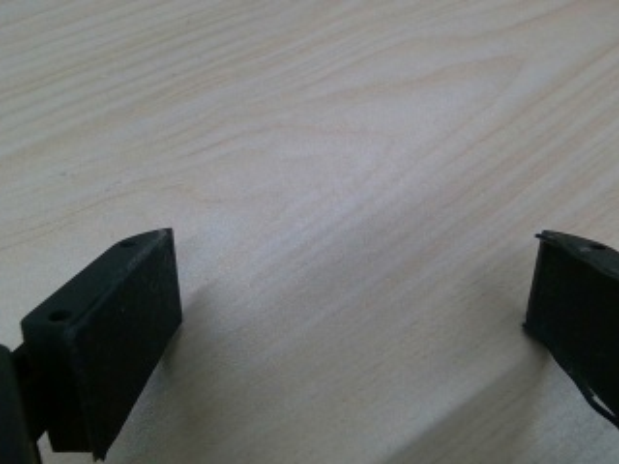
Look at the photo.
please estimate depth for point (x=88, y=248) Roughly 11.6 cm from the viewpoint.
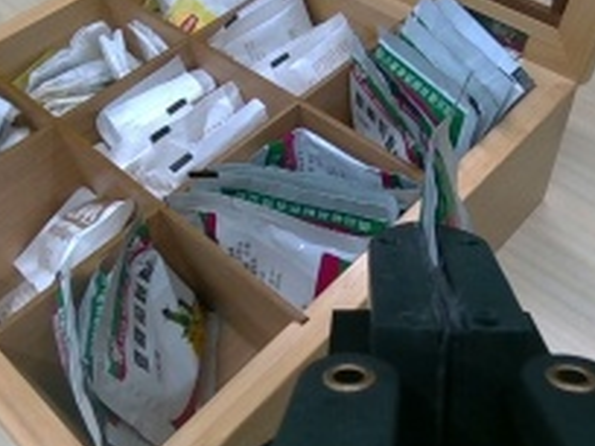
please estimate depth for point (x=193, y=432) Roughly 17.8 cm from the viewpoint.
